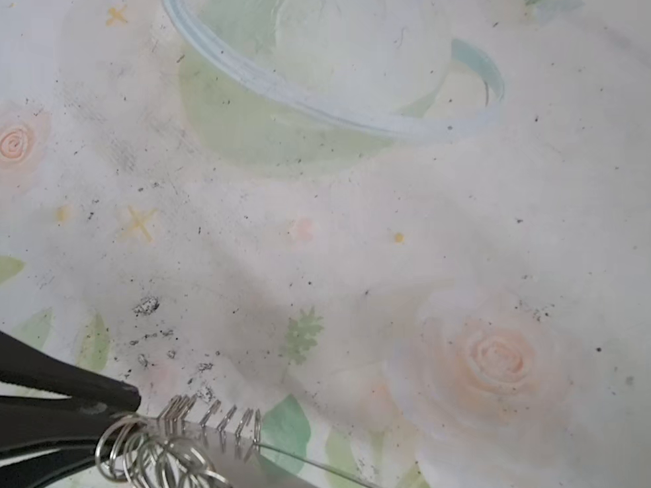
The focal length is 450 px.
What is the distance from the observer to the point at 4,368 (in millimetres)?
130

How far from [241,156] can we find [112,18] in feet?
0.590

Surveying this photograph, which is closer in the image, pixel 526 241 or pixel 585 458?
pixel 585 458

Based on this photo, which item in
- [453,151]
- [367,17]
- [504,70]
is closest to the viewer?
[453,151]

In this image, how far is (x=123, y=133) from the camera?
337mm

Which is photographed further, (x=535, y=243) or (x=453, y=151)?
(x=453, y=151)

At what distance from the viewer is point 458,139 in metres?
0.318

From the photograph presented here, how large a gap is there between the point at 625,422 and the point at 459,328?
0.296 feet

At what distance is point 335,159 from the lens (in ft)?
1.042

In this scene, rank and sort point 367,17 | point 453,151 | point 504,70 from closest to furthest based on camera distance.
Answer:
point 453,151, point 504,70, point 367,17

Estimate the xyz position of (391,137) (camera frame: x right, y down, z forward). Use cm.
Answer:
(4.0, -6.3, 32.2)

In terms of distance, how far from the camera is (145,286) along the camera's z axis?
28.8 centimetres

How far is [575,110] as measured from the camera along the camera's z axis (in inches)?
12.67

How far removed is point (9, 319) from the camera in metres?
0.283

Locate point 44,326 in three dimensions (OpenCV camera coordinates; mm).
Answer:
(-196, 53, 280)

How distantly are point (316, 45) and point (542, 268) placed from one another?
21.2 centimetres

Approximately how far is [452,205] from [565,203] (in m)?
0.063

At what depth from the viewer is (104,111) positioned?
0.346m

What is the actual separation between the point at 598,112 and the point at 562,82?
0.093ft

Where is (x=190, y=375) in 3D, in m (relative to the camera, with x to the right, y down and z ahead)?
(-0.086, 0.078, 0.264)

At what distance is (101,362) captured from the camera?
0.881 ft

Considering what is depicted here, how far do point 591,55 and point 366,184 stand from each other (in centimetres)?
16.0

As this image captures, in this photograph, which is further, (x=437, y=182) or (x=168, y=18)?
(x=168, y=18)
